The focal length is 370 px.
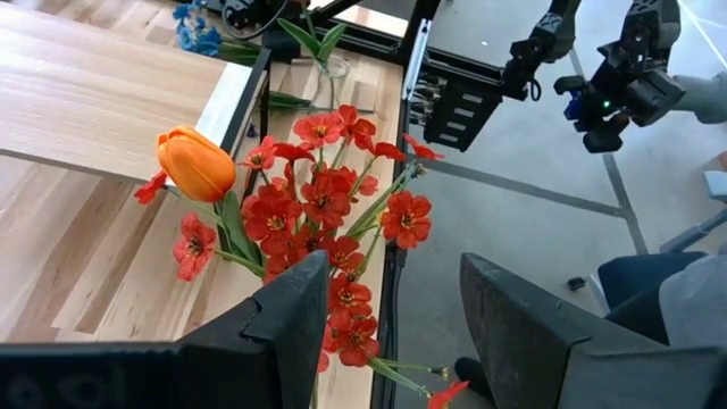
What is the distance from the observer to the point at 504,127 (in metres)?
2.07

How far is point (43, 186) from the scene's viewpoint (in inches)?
18.29

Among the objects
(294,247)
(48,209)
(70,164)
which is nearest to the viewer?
(294,247)

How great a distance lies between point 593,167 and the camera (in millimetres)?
2071

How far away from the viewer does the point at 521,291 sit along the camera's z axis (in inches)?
3.10

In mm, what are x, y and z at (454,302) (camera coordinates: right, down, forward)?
(347, 374, 1438)

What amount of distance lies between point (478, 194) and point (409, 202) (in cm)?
162.2

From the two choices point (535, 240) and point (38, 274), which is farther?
point (535, 240)

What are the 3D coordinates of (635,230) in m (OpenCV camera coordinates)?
(1.395, 0.119, 1.885)

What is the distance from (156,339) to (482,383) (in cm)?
116.3

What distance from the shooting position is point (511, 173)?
1885 millimetres

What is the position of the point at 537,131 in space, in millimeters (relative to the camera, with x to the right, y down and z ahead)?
(994, -440, 2121)

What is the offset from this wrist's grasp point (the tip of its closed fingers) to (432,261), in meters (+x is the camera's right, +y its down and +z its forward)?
(0.260, 0.205, 1.397)

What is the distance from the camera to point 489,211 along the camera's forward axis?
67.56 inches

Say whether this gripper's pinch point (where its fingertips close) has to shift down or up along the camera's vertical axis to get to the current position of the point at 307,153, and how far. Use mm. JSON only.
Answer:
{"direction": "up", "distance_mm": 54}

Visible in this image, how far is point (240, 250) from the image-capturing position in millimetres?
242

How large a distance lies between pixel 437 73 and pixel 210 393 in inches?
32.32

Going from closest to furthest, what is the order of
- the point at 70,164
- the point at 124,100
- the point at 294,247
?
the point at 294,247 → the point at 70,164 → the point at 124,100

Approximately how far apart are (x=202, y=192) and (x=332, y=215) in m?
0.08

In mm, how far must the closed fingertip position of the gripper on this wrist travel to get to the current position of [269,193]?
138

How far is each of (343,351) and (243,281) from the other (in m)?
0.28

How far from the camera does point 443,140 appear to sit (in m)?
0.92

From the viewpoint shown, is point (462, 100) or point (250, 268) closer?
point (250, 268)

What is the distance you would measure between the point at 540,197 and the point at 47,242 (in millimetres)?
1891

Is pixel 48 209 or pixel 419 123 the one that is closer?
pixel 48 209

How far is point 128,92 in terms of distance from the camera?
396 millimetres

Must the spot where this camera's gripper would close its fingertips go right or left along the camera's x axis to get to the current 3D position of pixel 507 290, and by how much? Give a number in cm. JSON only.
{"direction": "right", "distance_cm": 2.1}
